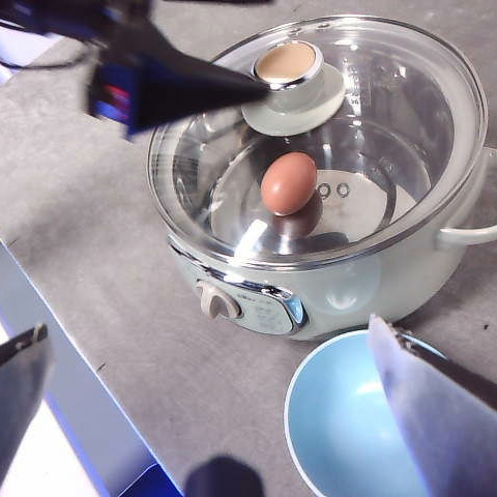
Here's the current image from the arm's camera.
> Gripper-to-lid at (395, 124) alignment offset, please. (Unit: cm)
14.7 cm to the right / 2.7 cm up
> How far left/right must the TCP travel to sit in line with the brown egg at (290, 183) in cm?
6.1 cm to the right
> After a 15 cm push forward along its pointing axis, is the end effector still shy of the brown egg at (290, 183)?
Yes
